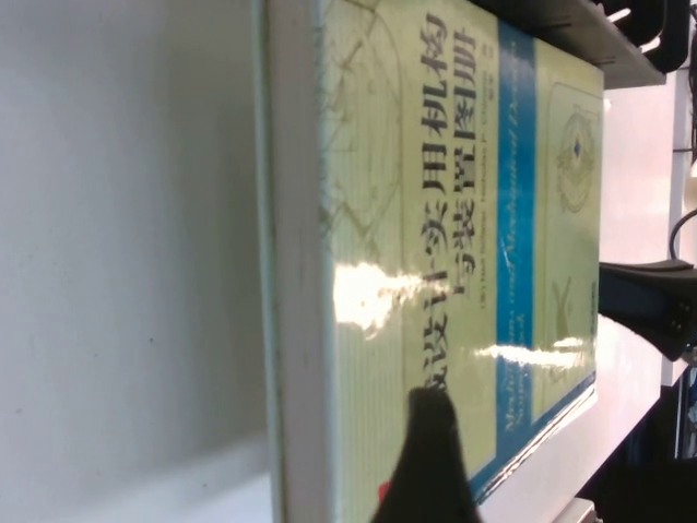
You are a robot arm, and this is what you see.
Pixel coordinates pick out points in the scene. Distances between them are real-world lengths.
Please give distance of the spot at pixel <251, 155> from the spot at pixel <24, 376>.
Approx. 0.099m

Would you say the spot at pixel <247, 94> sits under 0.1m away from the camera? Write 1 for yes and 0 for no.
0

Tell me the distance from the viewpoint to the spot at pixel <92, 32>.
Approx. 0.170m

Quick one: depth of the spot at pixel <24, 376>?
Approx. 0.161m

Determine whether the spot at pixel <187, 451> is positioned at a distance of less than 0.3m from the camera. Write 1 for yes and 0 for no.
1

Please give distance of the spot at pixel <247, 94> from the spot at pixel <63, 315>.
Approx. 0.092m

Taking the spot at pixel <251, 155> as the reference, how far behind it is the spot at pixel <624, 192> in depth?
Approx. 0.407m

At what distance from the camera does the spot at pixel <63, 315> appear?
Approx. 0.168m

